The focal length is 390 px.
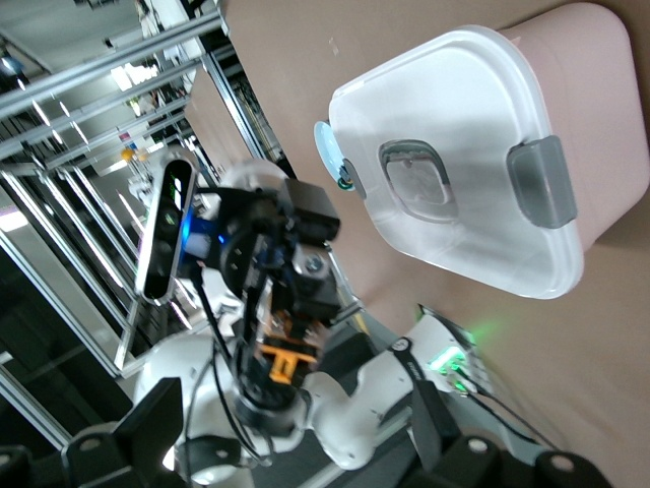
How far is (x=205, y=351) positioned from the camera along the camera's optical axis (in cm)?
50.9

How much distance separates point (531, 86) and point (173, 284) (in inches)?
11.38

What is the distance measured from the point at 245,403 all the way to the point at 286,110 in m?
1.007

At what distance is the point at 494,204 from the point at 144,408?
0.971 ft

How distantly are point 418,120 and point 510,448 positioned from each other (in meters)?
0.987

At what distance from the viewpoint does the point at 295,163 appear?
1.387m

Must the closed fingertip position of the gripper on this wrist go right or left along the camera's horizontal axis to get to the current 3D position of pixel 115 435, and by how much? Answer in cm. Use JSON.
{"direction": "left", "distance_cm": 5.0}

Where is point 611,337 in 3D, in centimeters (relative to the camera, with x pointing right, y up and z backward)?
(36.5, -11.7, -50.0)

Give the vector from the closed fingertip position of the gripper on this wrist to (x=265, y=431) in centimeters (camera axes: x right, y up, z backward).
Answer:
(-3.9, -9.1, -15.3)

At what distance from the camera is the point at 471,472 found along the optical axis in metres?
0.095

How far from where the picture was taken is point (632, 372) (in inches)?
19.74

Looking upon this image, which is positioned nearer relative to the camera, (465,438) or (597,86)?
(465,438)

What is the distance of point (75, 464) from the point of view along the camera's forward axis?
3.86 inches

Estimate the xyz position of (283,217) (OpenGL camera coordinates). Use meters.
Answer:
(-0.032, 0.021, -0.284)

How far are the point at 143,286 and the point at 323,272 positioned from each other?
0.467 feet

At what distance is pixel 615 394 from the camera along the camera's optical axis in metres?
0.551

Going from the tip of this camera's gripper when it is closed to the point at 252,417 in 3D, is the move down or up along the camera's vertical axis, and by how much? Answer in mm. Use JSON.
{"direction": "down", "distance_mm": 75}

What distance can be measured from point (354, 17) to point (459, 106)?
1.371 feet

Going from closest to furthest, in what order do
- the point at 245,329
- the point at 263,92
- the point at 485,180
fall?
1. the point at 245,329
2. the point at 485,180
3. the point at 263,92

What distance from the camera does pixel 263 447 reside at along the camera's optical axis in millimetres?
431

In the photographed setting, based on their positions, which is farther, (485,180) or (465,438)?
(485,180)

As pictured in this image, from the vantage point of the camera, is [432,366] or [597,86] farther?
[432,366]

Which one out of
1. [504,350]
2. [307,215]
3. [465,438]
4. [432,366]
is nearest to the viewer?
[465,438]

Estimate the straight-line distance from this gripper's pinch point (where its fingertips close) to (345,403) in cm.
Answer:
72.8

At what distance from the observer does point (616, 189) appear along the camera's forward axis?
0.326 metres

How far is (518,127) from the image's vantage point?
0.266m

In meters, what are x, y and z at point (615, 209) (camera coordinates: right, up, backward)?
(0.246, 0.030, -0.333)
